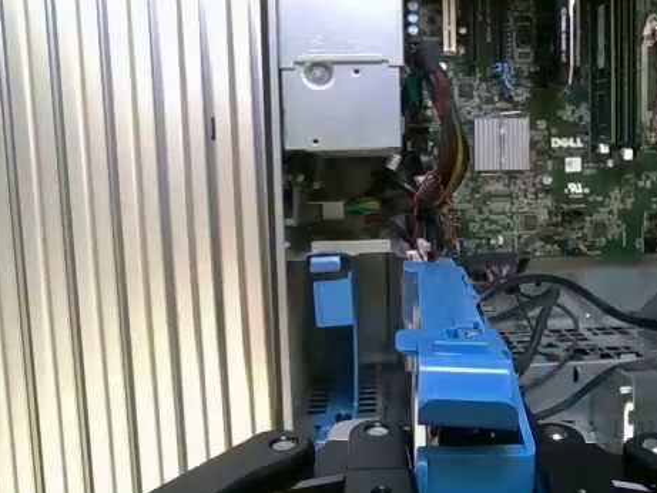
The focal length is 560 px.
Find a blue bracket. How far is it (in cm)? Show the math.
Pixel: (476, 486)
Edge pixels: (416, 409), (520, 393)
Span in the image = sqrt((520 - 416)^2 + (409 - 393)^2) = 105 px
Actual span: about 1.9 cm
Depth = focal length * actual span / span in the image = 560 * 1.9 / 105 = 10.1 cm
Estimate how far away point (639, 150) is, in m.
0.45
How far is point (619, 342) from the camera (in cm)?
42.0
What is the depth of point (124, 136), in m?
0.46
